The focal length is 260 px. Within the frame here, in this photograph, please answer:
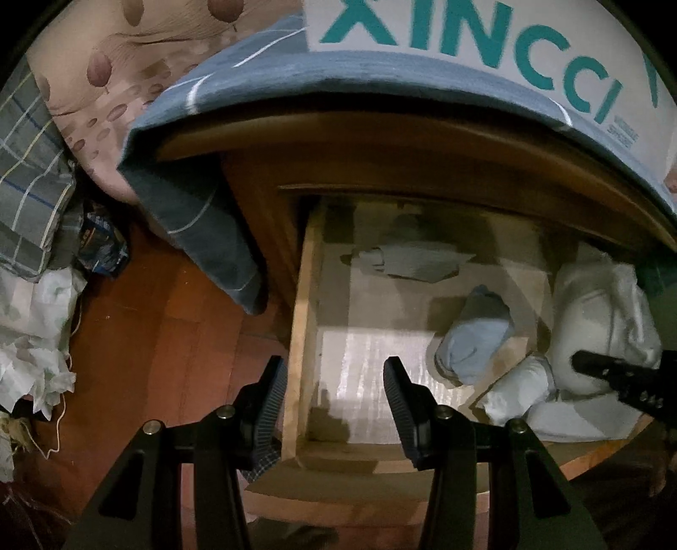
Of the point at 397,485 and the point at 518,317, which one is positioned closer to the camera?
the point at 397,485

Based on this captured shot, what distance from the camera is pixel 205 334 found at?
0.53 meters

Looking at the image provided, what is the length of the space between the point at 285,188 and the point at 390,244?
0.13 metres

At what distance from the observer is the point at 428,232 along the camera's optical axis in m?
0.26

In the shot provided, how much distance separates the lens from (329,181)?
0.15 meters

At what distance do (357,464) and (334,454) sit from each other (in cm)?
2.5

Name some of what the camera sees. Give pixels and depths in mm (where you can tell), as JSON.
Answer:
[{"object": "blue cloth", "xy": [295, 85], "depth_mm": 57}, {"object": "rolled light-blue garment", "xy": [473, 334], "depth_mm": 208}, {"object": "wooden drawer", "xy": [303, 321], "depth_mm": 194}, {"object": "red-brown floor", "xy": [169, 338], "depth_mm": 530}, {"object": "flat grey garment", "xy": [410, 262], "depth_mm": 248}, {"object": "plaid cloth", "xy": [25, 169]}]

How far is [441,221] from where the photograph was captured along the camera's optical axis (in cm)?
30.9

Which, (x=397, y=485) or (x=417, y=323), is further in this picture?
(x=417, y=323)

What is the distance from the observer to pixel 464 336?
211mm

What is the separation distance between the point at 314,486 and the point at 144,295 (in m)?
0.69

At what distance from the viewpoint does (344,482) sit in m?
0.13

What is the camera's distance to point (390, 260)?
246 mm

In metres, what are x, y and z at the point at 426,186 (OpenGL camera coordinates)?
(0.056, 0.064, -0.142)

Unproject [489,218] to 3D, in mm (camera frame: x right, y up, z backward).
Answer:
(221, 103, -311)

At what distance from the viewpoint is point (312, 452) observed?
17.3 cm

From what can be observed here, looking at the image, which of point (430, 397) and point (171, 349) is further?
point (171, 349)

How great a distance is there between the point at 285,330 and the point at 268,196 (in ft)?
1.31
